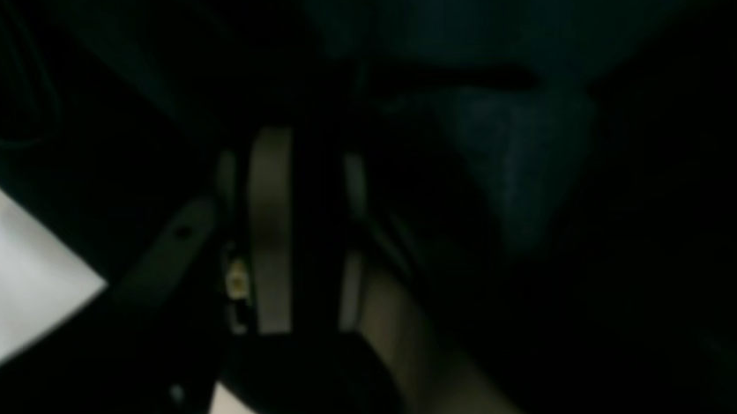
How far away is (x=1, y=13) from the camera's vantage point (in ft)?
0.432

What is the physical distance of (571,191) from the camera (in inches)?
4.30

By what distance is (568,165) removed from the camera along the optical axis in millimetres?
108

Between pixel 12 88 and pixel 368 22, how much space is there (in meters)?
0.112

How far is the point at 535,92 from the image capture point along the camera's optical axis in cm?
10.6

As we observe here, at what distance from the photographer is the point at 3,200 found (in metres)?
0.144

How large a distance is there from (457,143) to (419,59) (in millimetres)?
20

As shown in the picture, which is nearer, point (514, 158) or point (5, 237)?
point (514, 158)

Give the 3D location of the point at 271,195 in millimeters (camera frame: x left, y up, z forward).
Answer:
(19, 2, 92)

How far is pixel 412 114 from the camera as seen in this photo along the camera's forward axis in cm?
10.8

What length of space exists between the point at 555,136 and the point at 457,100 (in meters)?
0.022

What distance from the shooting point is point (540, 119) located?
0.345 ft

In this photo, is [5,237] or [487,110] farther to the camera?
[5,237]

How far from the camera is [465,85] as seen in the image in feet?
0.353

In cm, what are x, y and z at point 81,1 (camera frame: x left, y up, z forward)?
(8.0, 5.8, 12.4)

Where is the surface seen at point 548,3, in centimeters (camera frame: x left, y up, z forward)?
(-3.6, 4.1, 10.2)

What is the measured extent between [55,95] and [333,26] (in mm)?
88

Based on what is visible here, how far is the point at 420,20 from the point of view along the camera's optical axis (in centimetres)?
10.6

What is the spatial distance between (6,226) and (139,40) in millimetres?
82

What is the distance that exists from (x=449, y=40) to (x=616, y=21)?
32mm
